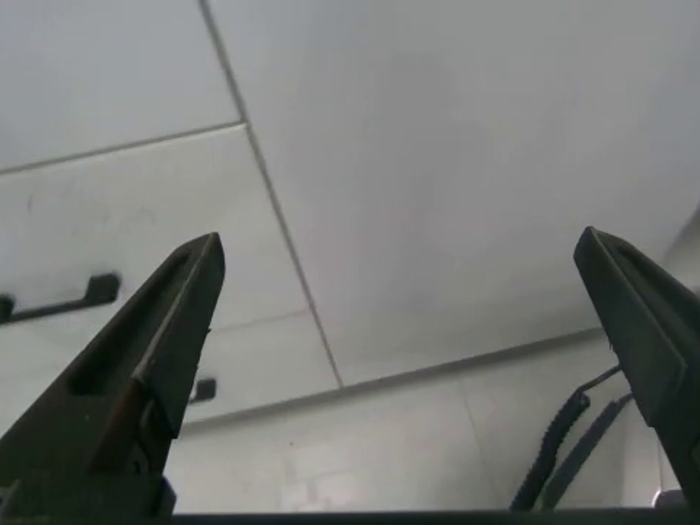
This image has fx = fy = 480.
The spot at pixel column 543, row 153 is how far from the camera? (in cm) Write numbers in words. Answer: Thirty-seven centimetres
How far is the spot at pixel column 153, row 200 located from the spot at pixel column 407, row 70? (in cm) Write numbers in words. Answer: Eighteen centimetres
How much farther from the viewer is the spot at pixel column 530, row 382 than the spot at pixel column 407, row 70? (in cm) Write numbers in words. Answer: Forty-five centimetres
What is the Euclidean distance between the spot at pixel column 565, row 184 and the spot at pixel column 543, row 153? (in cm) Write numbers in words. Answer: Five centimetres
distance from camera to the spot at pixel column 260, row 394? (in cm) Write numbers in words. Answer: Sixty-two centimetres
